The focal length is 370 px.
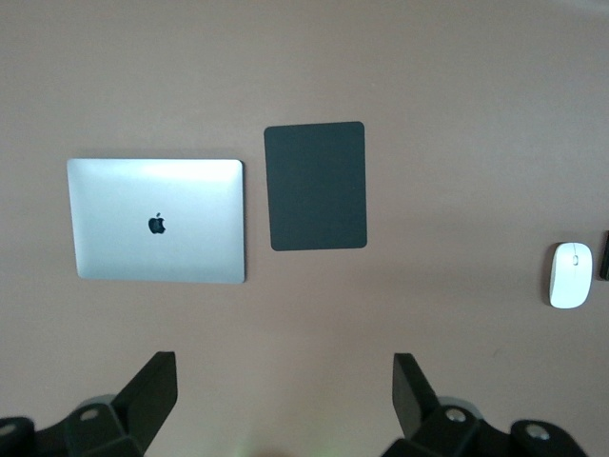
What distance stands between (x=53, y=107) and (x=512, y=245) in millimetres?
806

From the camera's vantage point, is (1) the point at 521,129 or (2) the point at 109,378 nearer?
(1) the point at 521,129

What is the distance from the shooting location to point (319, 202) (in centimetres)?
61.8

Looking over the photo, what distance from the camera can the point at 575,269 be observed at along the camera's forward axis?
59.2 cm

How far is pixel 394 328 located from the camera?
64.9 cm

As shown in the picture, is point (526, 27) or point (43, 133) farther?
point (43, 133)

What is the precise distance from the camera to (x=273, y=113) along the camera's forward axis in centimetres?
59.9

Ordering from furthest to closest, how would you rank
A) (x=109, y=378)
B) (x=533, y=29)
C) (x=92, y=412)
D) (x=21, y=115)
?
(x=109, y=378), (x=21, y=115), (x=533, y=29), (x=92, y=412)

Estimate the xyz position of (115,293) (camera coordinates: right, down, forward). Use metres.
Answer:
(-0.348, 0.111, 0.665)

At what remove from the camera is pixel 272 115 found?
599mm

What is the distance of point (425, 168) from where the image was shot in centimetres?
60.1

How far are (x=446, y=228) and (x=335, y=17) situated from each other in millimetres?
382

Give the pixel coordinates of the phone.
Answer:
[606,255]

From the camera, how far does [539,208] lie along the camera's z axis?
0.60m

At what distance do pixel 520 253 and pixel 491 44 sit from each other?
0.34 metres

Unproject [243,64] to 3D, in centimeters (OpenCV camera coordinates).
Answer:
(-10.3, -27.0, 58.9)

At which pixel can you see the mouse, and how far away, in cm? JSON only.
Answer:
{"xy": [570, 274], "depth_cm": 59.4}

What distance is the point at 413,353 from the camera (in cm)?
65.4

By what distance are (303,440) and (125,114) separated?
665mm
